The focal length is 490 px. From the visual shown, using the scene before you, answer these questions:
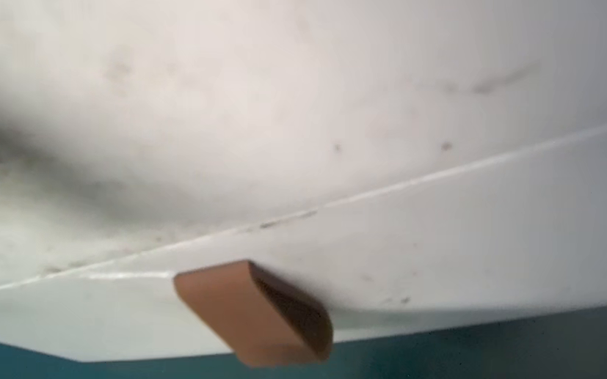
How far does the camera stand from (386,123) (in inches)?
2.10

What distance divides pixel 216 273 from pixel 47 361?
154 millimetres

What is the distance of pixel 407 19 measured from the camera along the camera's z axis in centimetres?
4.3

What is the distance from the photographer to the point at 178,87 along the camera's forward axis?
5.0cm

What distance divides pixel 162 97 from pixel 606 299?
0.343 feet

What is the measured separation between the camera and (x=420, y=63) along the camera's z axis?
0.047 meters

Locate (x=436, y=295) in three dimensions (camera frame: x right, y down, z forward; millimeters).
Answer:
(28, 21, 108)

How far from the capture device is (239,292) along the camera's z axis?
0.307 ft

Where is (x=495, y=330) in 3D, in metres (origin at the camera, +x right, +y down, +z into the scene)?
(0.046, 0.031, 0.123)

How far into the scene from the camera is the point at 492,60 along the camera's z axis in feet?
0.151

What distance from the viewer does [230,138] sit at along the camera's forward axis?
5.6 cm

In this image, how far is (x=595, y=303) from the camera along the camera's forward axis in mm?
112

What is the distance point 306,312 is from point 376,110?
0.205ft

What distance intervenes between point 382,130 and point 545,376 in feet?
0.288

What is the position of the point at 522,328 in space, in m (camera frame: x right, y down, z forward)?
(0.052, 0.030, 0.120)

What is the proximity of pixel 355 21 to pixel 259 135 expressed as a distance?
0.017 metres

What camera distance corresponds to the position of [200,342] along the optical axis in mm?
152
